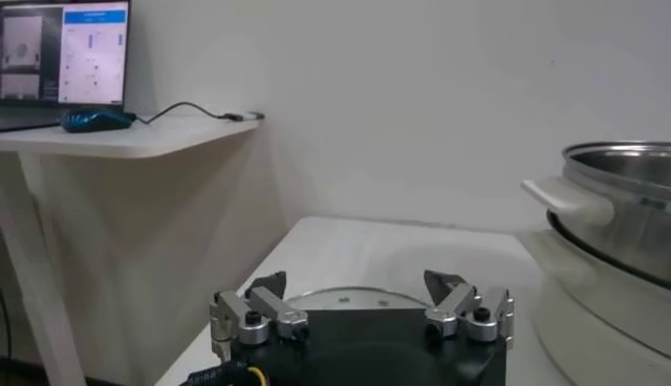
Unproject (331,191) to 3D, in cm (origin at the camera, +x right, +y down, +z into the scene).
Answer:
(-1.5, -1.1, 75.3)

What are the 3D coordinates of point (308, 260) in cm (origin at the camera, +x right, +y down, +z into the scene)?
(-5.1, 10.9, 58.4)

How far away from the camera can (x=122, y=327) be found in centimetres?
102.0

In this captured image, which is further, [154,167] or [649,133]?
[154,167]

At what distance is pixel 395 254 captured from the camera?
60.4 cm

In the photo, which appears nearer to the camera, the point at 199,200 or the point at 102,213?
the point at 199,200

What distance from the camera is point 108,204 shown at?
2.953 ft

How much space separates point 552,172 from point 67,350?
116.7 cm

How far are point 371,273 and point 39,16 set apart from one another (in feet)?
3.021

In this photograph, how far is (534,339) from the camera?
405 millimetres

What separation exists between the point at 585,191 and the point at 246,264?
73.2cm

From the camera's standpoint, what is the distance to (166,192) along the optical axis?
2.789 ft

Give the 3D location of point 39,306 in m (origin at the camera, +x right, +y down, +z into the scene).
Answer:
(-0.683, 0.252, 0.778)

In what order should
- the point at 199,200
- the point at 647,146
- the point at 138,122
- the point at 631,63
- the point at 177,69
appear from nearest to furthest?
the point at 647,146 < the point at 631,63 < the point at 138,122 < the point at 177,69 < the point at 199,200

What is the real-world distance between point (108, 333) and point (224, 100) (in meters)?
0.826

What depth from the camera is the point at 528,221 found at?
0.674 metres

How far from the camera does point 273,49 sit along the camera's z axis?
2.294 feet

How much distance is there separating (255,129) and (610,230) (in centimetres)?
64.8

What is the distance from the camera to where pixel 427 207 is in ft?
2.341

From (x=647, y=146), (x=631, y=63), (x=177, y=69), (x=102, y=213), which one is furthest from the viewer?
(x=102, y=213)

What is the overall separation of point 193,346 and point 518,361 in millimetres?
370

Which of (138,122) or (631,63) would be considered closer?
(631,63)

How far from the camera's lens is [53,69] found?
0.754 metres
